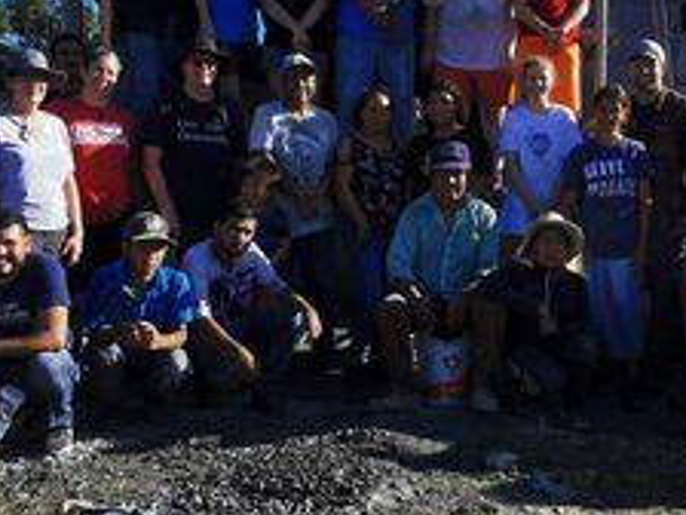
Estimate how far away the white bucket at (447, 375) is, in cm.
626.2
